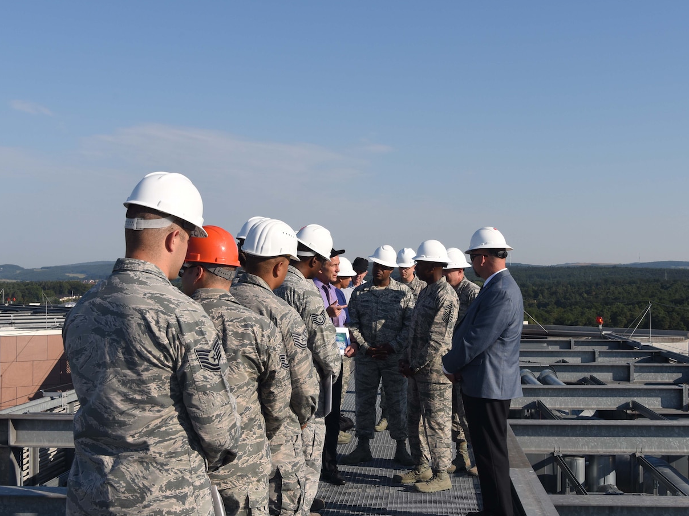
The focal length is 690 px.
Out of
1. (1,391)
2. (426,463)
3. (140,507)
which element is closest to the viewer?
(140,507)

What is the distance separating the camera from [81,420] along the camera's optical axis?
226 cm

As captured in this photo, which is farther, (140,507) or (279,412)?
(279,412)

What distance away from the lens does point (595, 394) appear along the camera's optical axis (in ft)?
27.5

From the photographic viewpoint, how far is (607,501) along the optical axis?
3.97 metres

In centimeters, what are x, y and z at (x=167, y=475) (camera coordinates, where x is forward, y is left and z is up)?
(224, 57, -70)

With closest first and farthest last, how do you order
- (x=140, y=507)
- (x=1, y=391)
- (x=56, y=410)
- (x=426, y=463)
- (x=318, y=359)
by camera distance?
(x=140, y=507)
(x=318, y=359)
(x=426, y=463)
(x=56, y=410)
(x=1, y=391)

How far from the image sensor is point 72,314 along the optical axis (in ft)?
7.77

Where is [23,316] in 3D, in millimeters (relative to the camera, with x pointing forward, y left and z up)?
(26367, 12018, -2205)

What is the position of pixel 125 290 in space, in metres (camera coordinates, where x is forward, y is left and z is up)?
(2.28, 0.71, -0.11)

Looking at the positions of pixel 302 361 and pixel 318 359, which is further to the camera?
pixel 318 359

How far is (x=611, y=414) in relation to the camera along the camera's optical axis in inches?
331

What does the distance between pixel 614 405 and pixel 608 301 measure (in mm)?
70370

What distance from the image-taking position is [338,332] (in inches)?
218

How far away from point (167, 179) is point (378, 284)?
421cm

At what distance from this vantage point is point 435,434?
542 centimetres

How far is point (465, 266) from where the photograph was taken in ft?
21.0

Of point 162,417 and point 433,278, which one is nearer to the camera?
point 162,417

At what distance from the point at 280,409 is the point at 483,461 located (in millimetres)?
1681

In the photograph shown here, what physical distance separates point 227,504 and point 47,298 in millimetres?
68638

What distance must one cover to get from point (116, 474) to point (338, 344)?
2.71 metres

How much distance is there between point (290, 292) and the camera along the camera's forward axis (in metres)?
4.50

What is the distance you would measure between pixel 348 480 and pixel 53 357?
14.3 m
